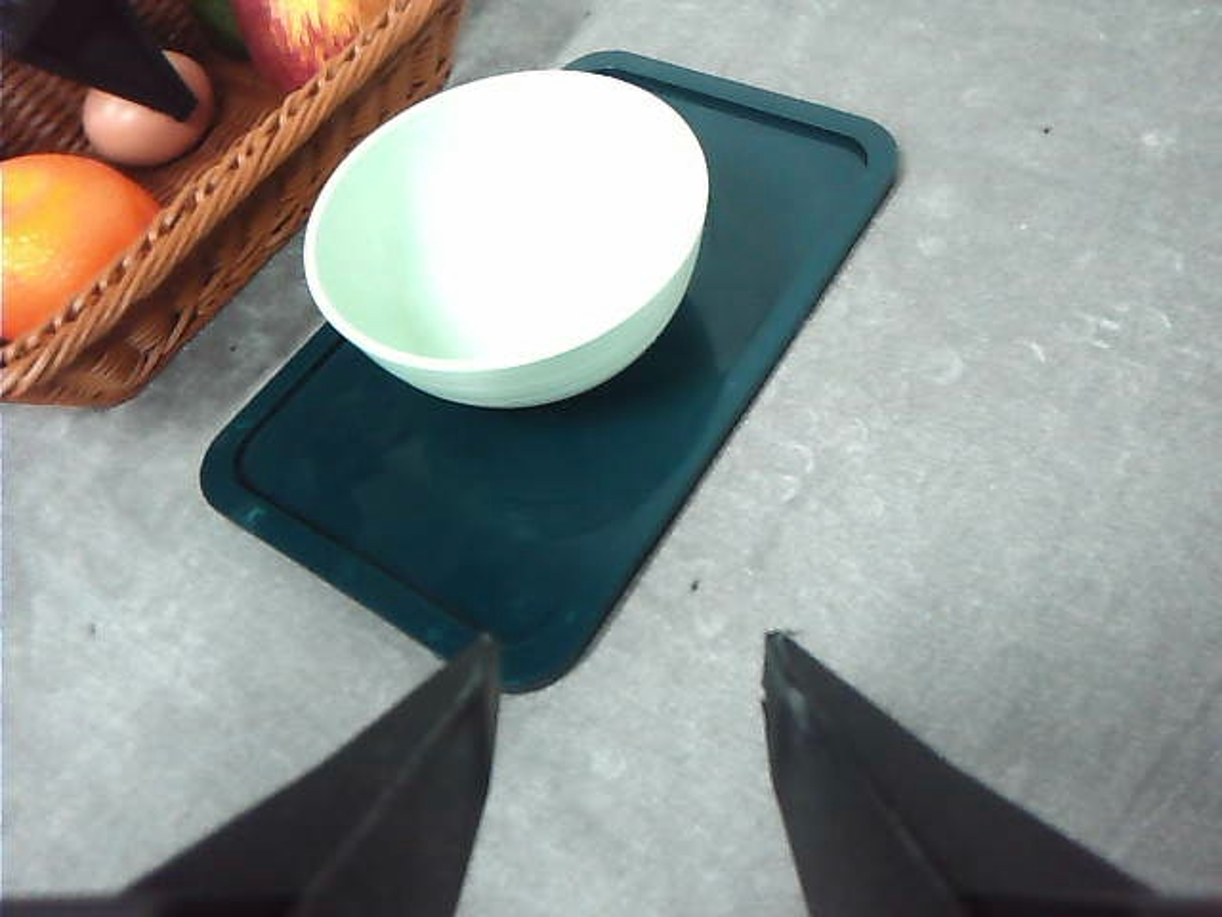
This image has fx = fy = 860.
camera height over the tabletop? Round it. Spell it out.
ten inches
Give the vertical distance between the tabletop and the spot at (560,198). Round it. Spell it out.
one inch
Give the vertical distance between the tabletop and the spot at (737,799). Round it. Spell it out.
zero inches
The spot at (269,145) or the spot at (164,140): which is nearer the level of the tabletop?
the spot at (164,140)
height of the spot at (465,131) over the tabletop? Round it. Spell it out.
two inches
